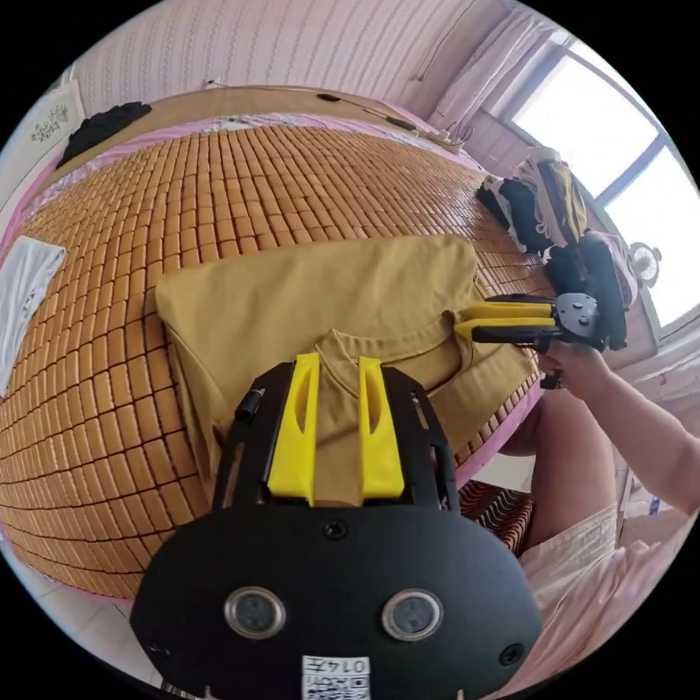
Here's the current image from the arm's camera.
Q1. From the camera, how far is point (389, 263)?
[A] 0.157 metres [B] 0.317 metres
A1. B

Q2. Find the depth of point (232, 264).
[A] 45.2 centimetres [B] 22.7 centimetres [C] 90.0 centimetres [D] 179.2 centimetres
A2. B

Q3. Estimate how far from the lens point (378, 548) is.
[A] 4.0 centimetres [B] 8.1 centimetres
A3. A

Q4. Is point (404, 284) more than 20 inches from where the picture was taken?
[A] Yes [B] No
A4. B

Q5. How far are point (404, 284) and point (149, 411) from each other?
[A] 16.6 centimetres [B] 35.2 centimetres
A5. B

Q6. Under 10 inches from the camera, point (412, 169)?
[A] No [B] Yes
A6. A

